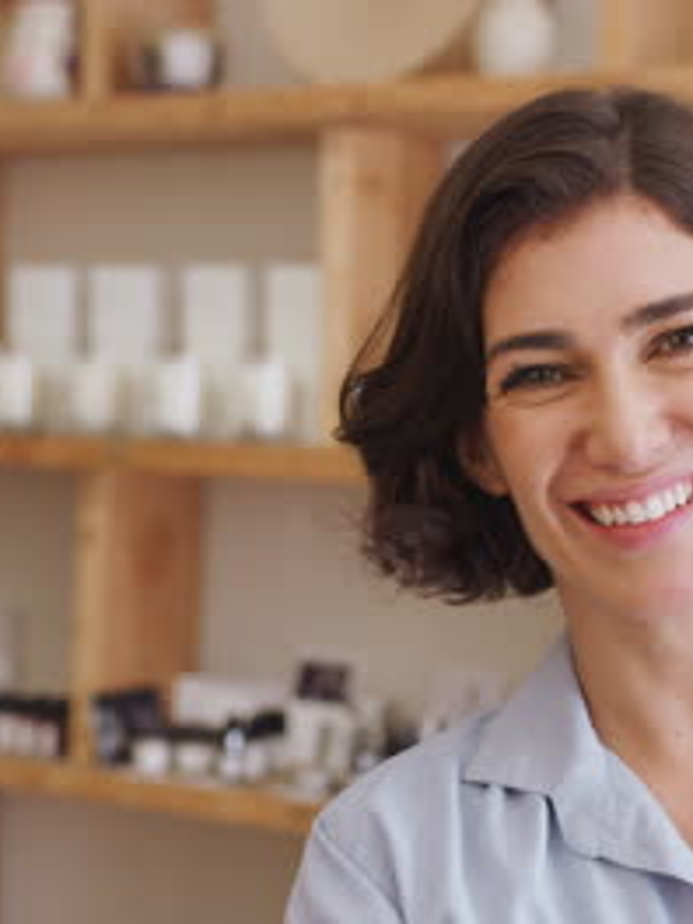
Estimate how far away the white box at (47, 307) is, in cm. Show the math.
Edges: (44, 263), (44, 362)
Physical span ≈ 14.8 cm
Apparent span = 362 - 263 = 99 px
Focal length ≈ 2120 px
Depth = focal length · physical span / apparent span = 2120 · 14.8 / 99 = 316.9 cm
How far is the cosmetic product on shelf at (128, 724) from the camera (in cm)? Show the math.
Edges: (126, 687), (125, 764)
Physical span ≈ 10.8 cm
Apparent span = √((126 - 125)² + (764 - 687)²) = 77 px
Depth = focal length · physical span / apparent span = 2120 · 10.8 / 77 = 297.4 cm
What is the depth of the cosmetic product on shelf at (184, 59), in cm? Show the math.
Edges: (137, 59), (222, 59)
Physical span ≈ 11.8 cm
Apparent span = 222 - 137 = 85 px
Depth = focal length · physical span / apparent span = 2120 · 11.8 / 85 = 294.3 cm
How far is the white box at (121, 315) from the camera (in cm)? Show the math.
Edges: (128, 264), (129, 366)
Physical span ≈ 15.1 cm
Apparent span = √((129 - 128)² + (366 - 264)²) = 102 px
Depth = focal length · physical span / apparent span = 2120 · 15.1 / 102 = 313.8 cm
